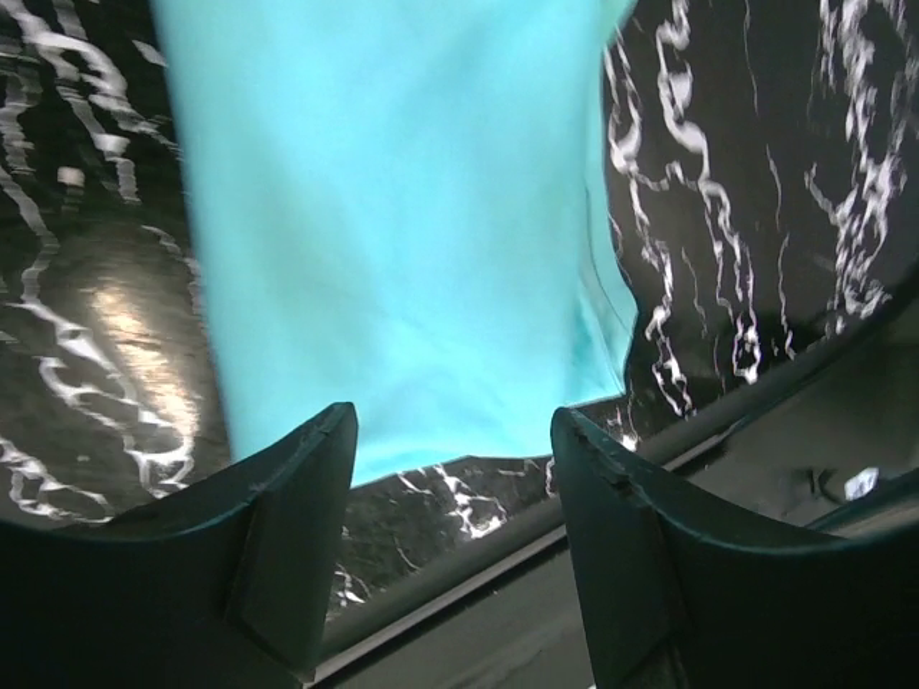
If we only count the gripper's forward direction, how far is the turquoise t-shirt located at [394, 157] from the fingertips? 14.9 cm
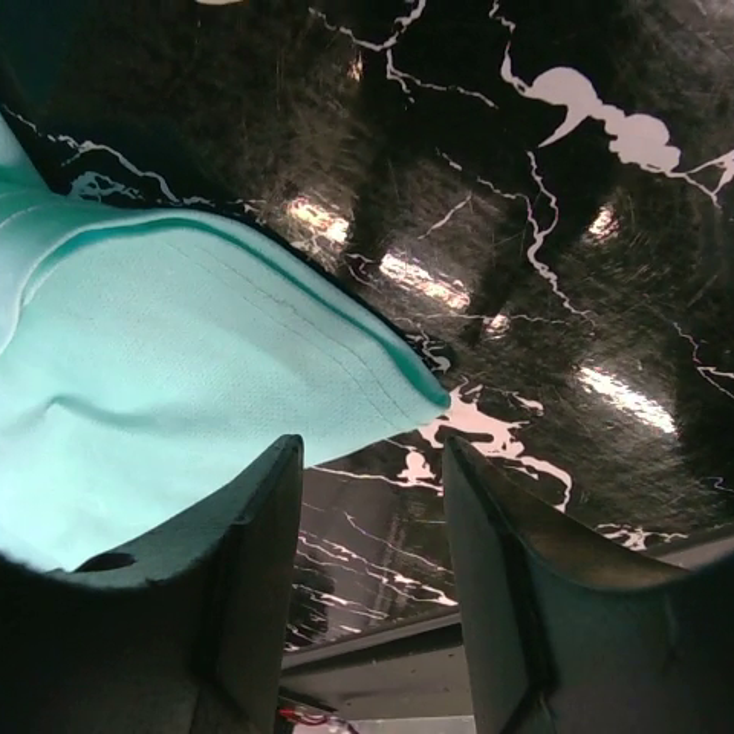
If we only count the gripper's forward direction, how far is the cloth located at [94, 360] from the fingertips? 3.7 cm
